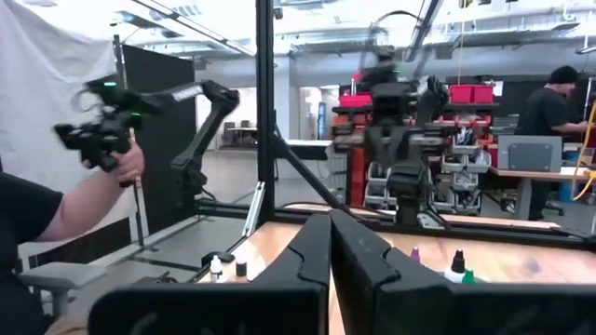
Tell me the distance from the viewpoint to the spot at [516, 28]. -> 401.4 centimetres
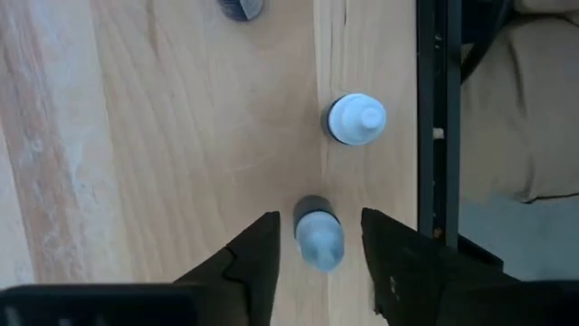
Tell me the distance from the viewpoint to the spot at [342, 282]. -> 14.5 centimetres
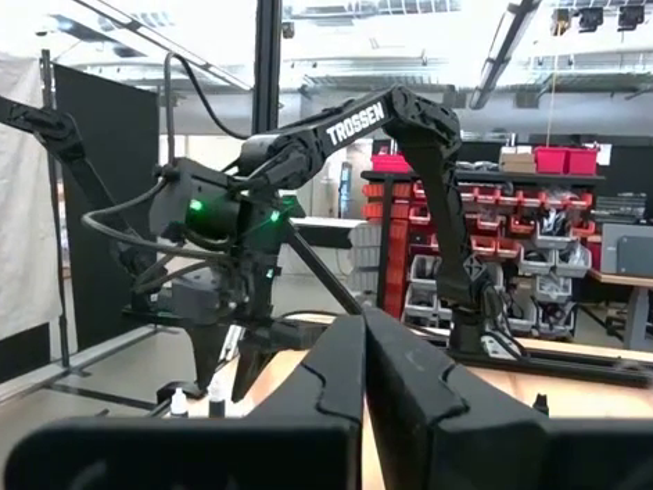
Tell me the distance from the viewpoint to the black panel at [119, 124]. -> 272.8 centimetres
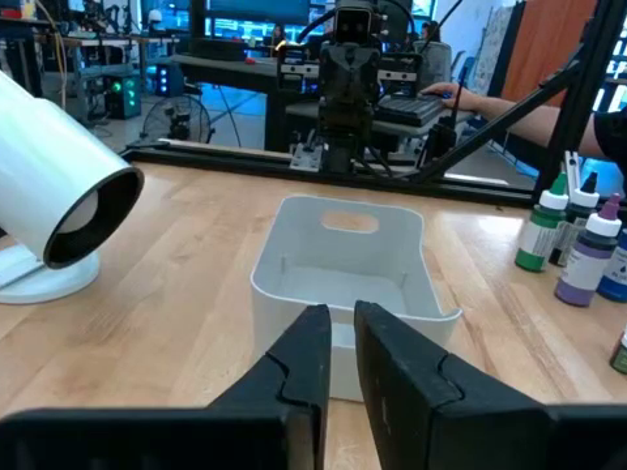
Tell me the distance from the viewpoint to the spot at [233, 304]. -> 39.1 centimetres
